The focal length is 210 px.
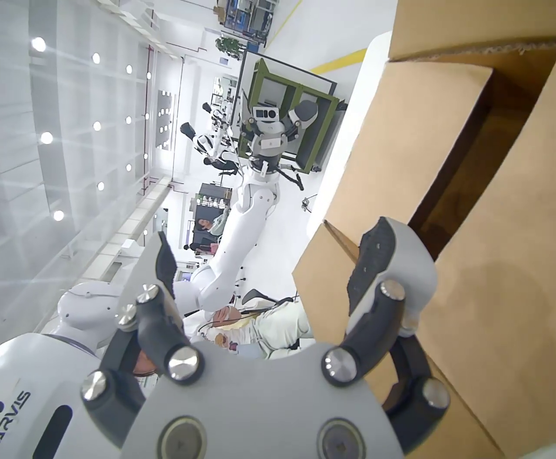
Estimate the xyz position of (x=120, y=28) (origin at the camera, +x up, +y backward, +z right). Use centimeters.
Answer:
(464.3, -448.4, -353.2)

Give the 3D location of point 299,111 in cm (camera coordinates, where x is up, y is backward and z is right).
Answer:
(21.3, -38.9, 5.8)

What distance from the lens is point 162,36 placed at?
5.443 metres

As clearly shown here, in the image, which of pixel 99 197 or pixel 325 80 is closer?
pixel 325 80

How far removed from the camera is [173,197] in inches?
246.39

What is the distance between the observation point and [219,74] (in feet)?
18.780

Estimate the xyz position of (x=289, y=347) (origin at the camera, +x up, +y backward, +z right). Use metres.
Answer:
(-0.580, -0.939, 0.094)

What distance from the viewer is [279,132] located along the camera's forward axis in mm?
394

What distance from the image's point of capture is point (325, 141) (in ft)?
6.097

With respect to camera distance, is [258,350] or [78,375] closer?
[78,375]

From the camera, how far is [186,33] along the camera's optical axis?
5.318m

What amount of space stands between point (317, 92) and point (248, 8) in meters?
4.858

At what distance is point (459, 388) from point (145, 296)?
219 millimetres

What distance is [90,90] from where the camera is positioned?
4206mm

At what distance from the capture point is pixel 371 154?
0.270 meters

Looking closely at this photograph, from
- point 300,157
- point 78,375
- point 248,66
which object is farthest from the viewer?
point 300,157

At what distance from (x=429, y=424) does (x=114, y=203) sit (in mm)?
6989

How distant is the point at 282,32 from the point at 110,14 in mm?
3927

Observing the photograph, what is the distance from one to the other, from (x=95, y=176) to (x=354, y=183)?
634.0cm

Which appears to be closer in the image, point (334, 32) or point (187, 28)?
point (334, 32)

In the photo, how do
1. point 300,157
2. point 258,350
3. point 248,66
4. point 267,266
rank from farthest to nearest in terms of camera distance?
1. point 267,266
2. point 300,157
3. point 248,66
4. point 258,350

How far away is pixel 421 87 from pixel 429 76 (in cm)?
1.1

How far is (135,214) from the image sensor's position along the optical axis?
19.448ft
